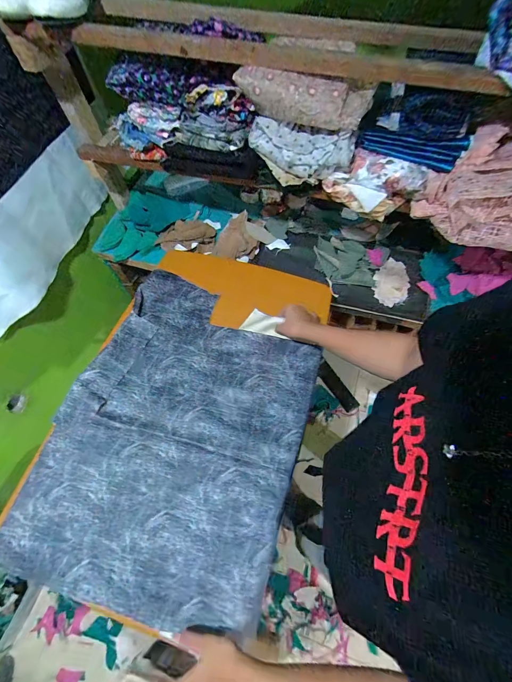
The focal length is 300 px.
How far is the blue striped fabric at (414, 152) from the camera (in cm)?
58.9
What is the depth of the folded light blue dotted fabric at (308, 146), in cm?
63.1
